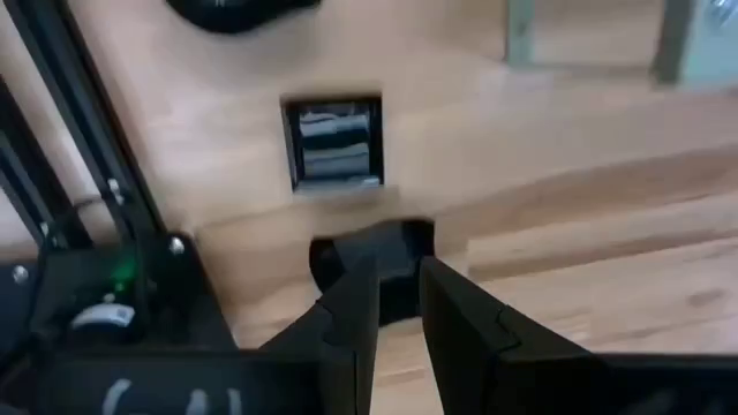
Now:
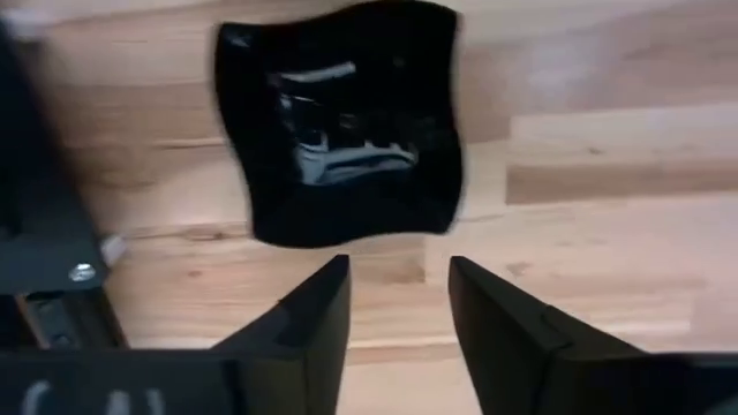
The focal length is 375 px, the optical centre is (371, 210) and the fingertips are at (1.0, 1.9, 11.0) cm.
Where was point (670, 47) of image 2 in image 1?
[547, 199]
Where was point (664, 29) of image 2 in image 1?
[541, 191]
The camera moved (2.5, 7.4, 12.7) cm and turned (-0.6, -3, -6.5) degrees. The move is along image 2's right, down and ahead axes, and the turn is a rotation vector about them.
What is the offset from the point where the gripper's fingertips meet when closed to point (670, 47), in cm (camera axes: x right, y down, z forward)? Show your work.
Same point in image 1: (547, 199)
Lens distortion: small
With the camera's turn undone = (547, 199) rotated by (0.6, 3, 6.5) degrees = (572, 216)
Disparity in y = 216 − 47 = 169 px
Pixels from centre = 216 − 210 = 6 px
Depth = (focal length × move down − pixels from centre × move ahead) / disparity = (375 × 7.4 − 6 × 12.7) / 169 = (2775 − 76.2) / 169 = 2698.8 / 169 = 16.0 cm
Right of the camera ≈ 13.0 cm
Down from the camera ≈ -7.1 cm
From the fingertips = (right, down, depth) − fingertips = (13.0, -7.1, 16.0) − (1.0, 1.9, 11.0) = (12.0, -9.0, 5.0) cm
Between the fingers? no
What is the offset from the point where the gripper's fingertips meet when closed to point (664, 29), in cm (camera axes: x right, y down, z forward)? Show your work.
Same point in image 1: (541, 191)
Lens distortion: small
With the camera's turn undone = (541, 191) rotated by (0.6, 3, 6.5) degrees = (567, 208)
Disparity in y = 208 − 29 = 179 px
Pixels from centre = 208 − 210 = -2 px
Depth = (focal length × move down − pixels from centre × move ahead) / disparity = (375 × 7.4 − (-2) × 12.7) / 179 = (2775 − (-25.4)) / 179 = 2800.4 / 179 = 15.6 cm
Right of the camera ≈ 12.4 cm
Down from the camera ≈ -7.7 cm
From the fingertips = (right, down, depth) − fingertips = (12.4, -7.7, 15.6) − (1.0, 1.9, 11.0) = (11.4, -9.6, 4.6) cm
Between the fingers? no
